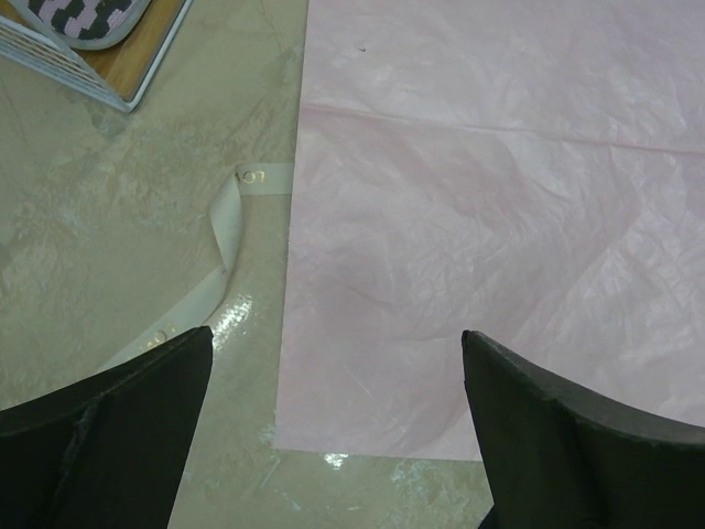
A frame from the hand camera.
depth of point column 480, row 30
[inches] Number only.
14.0
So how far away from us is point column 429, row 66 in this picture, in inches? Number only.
13.8
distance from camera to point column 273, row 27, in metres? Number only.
0.341
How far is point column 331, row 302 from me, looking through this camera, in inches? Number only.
13.1
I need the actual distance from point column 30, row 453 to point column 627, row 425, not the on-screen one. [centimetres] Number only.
9.5
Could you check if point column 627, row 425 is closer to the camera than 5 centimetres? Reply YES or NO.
NO
